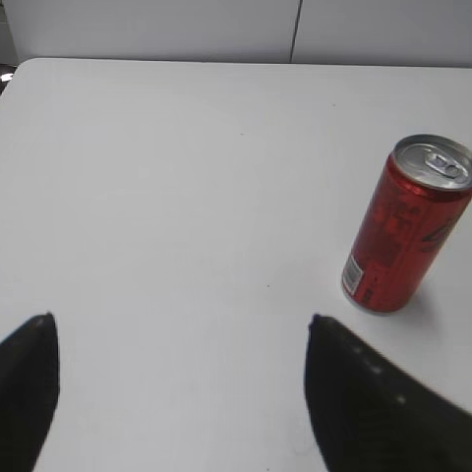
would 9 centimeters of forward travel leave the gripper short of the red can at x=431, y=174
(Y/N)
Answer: Y
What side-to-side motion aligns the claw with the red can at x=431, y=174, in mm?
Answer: It's 162 millimeters to the right.
